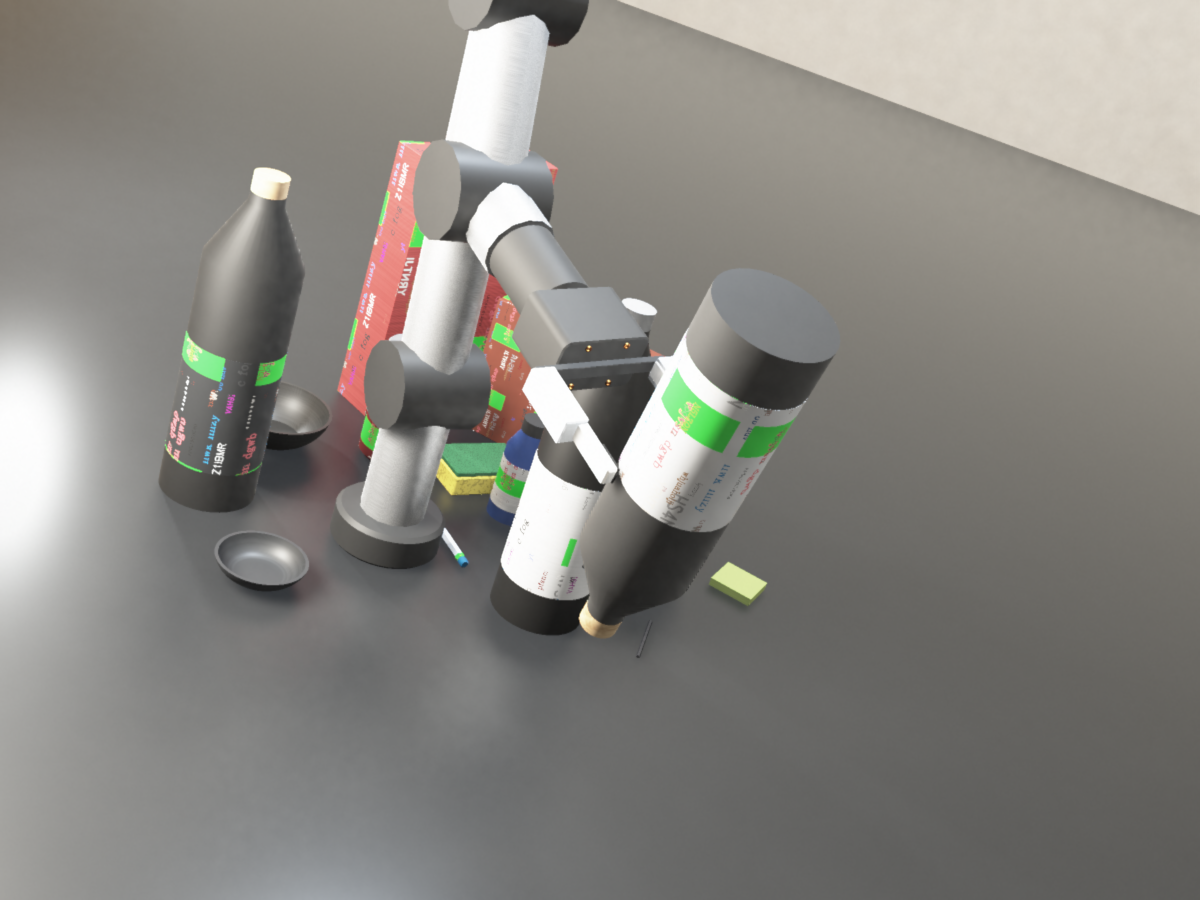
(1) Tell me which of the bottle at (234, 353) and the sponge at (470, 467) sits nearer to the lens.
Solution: the bottle
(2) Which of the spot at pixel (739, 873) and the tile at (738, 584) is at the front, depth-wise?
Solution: the spot at pixel (739, 873)
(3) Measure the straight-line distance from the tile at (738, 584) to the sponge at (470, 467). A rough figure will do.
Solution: 0.3 m
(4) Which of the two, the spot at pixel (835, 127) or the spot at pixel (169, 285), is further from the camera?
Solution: the spot at pixel (835, 127)
